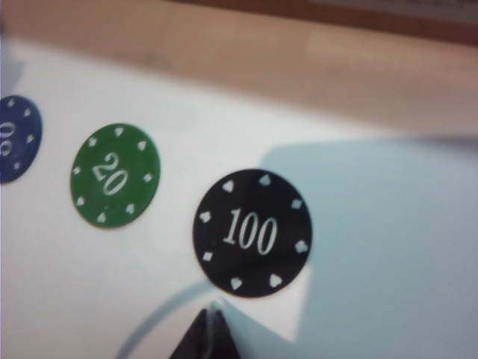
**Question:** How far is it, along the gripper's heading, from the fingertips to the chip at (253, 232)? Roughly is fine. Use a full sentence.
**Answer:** For the fingertips to be even with the chip at (253, 232), the arm must advance 2 centimetres.

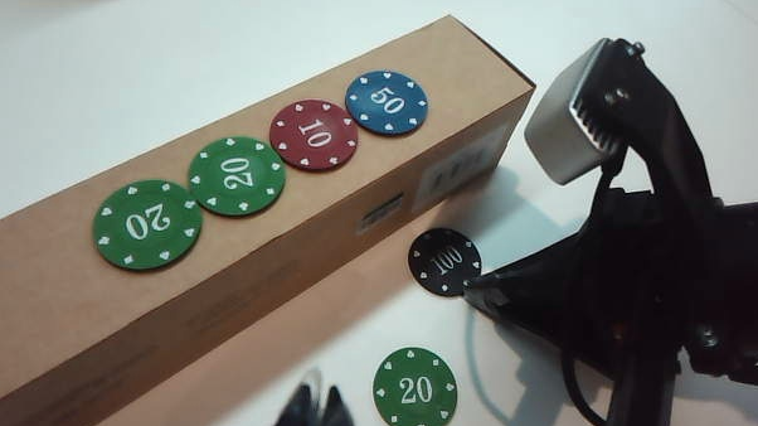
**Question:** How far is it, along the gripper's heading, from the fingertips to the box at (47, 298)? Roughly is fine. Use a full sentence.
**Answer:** For the fingertips to be even with the box at (47, 298), the arm must advance 9 centimetres.

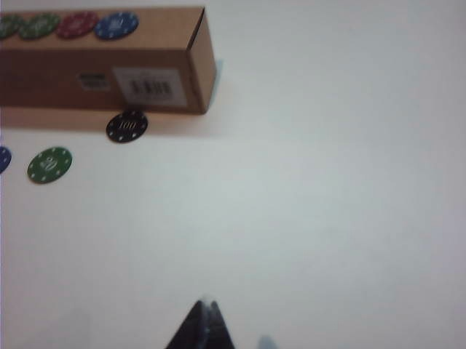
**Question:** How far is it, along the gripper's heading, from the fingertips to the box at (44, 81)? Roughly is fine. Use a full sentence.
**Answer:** For the fingertips to be even with the box at (44, 81), the arm must advance 25 centimetres.

